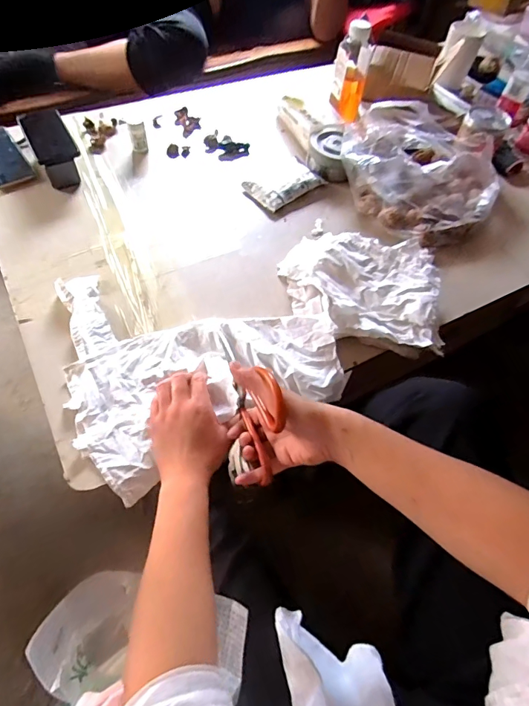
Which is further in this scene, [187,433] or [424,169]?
[424,169]

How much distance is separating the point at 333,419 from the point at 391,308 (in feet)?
0.96

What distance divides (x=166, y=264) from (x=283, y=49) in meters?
1.03

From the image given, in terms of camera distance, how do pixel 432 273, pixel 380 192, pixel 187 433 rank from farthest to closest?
pixel 380 192 > pixel 432 273 > pixel 187 433

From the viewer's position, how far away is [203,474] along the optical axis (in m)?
0.48

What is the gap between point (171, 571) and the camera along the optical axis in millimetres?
390

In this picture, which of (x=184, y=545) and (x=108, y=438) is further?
(x=108, y=438)

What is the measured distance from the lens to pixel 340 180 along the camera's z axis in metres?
0.82

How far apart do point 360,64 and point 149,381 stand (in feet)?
2.43

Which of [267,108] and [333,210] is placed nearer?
[333,210]

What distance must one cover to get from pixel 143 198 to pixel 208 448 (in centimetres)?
49.6

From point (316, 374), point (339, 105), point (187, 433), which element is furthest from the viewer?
point (339, 105)

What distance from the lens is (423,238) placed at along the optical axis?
28.99 inches

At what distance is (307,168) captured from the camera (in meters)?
0.82

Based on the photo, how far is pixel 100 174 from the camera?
79.4 cm

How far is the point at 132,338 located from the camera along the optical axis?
60.9 centimetres

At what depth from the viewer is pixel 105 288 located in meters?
0.66

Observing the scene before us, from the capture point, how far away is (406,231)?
0.76 m

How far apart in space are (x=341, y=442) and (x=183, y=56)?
1.16 meters

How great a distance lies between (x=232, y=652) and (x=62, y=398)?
0.36 m

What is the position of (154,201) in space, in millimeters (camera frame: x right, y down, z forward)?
(-194, -268, 770)

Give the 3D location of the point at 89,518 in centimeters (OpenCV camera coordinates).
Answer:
(-35.2, 33.3, 87.5)

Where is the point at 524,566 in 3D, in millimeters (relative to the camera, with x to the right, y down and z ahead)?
(206, 169, 344)
